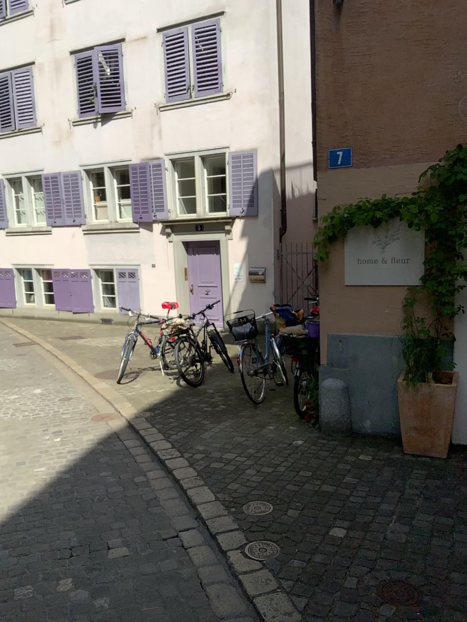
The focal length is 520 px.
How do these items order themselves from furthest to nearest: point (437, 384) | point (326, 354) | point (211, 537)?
point (326, 354) > point (437, 384) > point (211, 537)

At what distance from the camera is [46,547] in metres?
2.96

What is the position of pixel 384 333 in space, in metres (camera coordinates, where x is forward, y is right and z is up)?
(4.55, 1.31, -0.21)

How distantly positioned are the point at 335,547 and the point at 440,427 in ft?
5.68

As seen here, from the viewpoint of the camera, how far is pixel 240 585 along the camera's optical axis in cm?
252

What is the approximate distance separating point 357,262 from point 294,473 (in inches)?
74.4

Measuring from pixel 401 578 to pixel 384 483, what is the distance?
116 cm

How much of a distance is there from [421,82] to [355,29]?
2.37ft

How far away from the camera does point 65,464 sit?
422cm

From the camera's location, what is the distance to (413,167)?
4.25 meters

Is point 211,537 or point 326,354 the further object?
point 326,354

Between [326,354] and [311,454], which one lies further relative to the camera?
[326,354]

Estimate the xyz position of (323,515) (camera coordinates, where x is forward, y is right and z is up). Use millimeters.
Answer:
(3129, 535, -1240)

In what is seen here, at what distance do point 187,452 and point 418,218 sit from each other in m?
2.65

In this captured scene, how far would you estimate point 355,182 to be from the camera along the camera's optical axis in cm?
445

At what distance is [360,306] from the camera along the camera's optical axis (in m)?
4.62

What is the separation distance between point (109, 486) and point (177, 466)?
545 millimetres

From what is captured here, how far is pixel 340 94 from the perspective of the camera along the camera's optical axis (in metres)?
4.41

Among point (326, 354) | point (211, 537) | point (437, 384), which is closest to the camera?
point (211, 537)

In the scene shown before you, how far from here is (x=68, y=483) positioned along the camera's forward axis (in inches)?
151

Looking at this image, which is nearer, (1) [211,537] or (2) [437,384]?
(1) [211,537]

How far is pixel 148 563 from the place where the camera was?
2756 millimetres

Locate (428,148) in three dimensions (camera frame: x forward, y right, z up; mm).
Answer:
(4184, 1557, 1295)
